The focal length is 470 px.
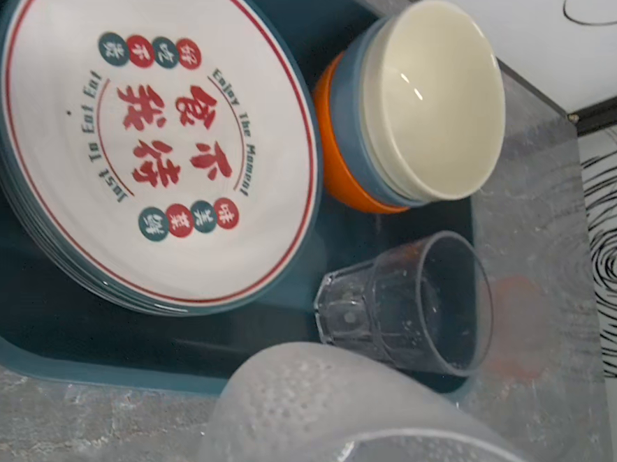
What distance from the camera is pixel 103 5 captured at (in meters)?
0.250

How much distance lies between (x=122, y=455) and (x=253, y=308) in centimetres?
12.3

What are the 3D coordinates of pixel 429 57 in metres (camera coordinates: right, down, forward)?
(0.075, -0.108, 0.358)

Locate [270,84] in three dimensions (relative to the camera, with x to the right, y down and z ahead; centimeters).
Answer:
(-2.8, -8.8, 31.8)

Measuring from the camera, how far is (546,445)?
569mm

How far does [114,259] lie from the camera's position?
0.700 feet

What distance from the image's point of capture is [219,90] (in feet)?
0.983

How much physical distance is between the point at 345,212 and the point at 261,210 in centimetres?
12.1

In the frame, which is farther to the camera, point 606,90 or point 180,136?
point 606,90

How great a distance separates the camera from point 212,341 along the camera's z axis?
287 millimetres

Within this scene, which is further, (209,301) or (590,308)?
(590,308)

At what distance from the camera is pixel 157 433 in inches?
9.93

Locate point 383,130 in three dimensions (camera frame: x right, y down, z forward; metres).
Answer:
(0.039, -0.053, 0.296)

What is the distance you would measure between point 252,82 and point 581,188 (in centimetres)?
61.5

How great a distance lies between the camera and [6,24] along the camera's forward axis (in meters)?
0.197

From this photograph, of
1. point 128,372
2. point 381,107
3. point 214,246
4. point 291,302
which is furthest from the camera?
point 291,302

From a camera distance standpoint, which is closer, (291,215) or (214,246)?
(214,246)

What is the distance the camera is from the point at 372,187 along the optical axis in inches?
12.82

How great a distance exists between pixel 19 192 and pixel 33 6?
9.2 centimetres

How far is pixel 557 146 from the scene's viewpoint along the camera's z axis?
0.743 metres

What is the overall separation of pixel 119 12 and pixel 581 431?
658mm

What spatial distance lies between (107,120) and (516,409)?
492mm

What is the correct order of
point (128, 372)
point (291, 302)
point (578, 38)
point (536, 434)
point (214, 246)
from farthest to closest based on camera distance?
point (578, 38) > point (536, 434) > point (291, 302) > point (214, 246) > point (128, 372)
